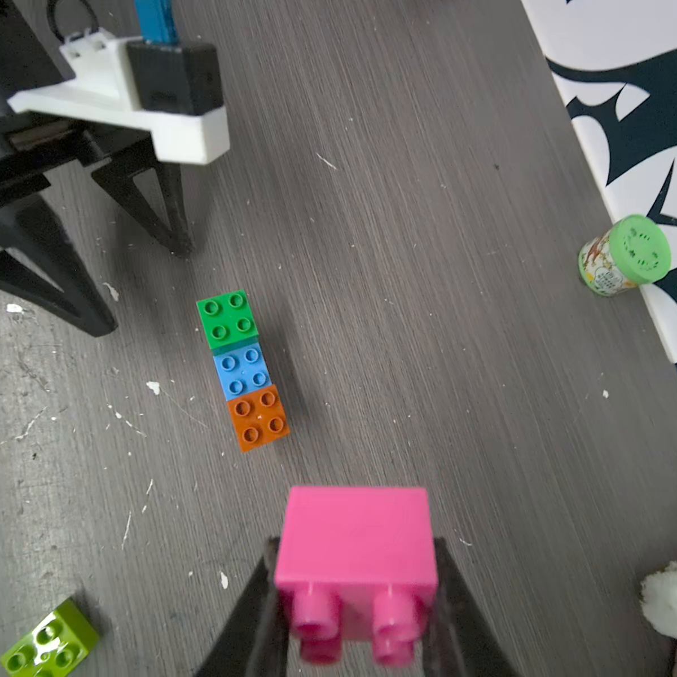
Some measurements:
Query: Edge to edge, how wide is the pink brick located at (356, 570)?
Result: 3.1cm.
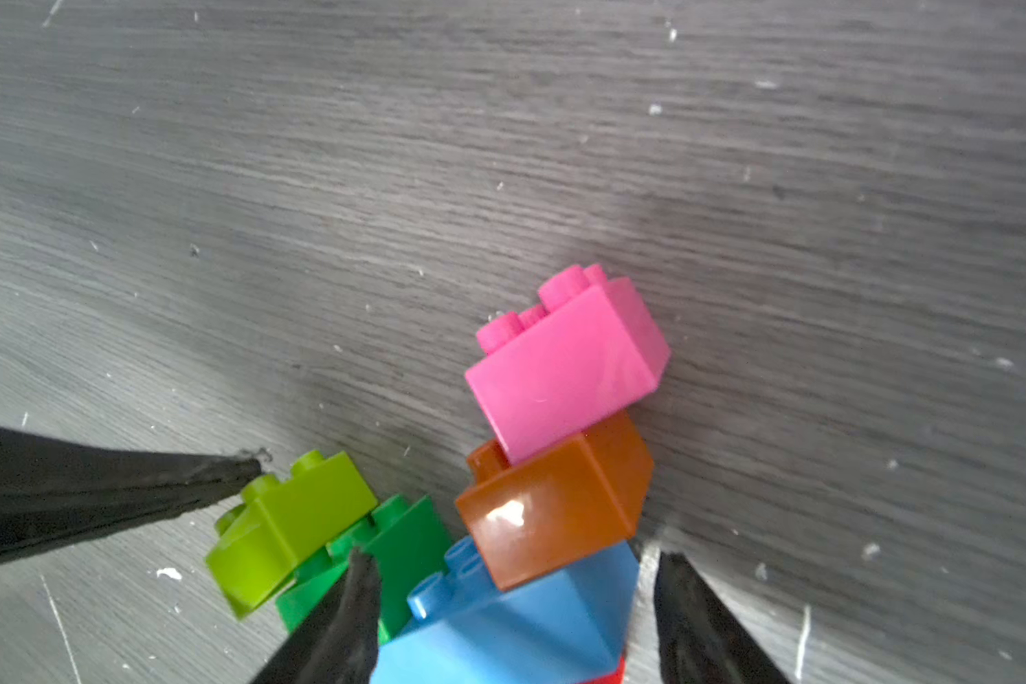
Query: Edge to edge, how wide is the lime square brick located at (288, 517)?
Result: 2.4cm.
